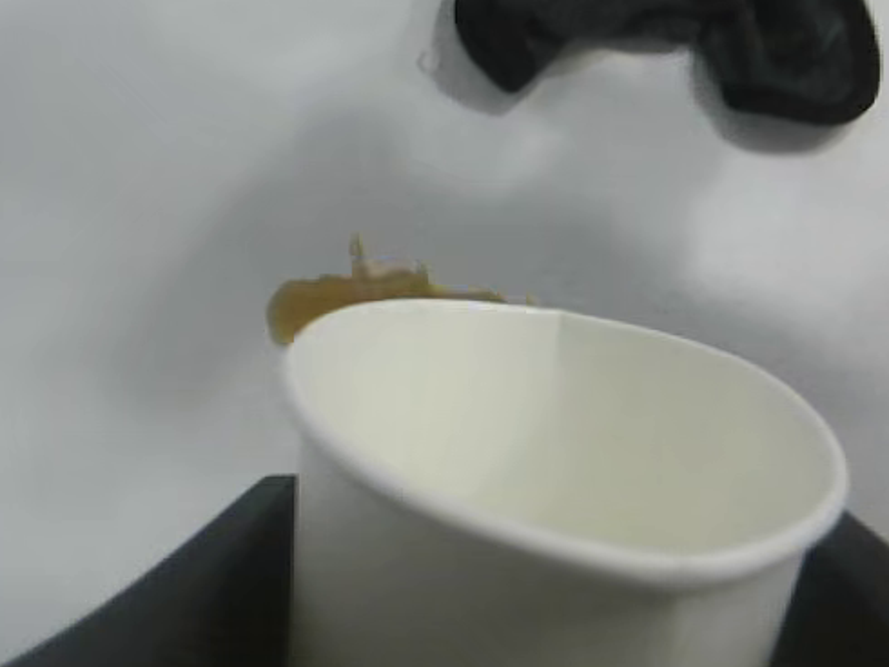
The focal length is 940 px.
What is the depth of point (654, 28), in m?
0.30
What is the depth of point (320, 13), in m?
0.30
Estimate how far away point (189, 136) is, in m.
0.28
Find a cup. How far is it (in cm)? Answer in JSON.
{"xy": [556, 609], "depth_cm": 8.3}
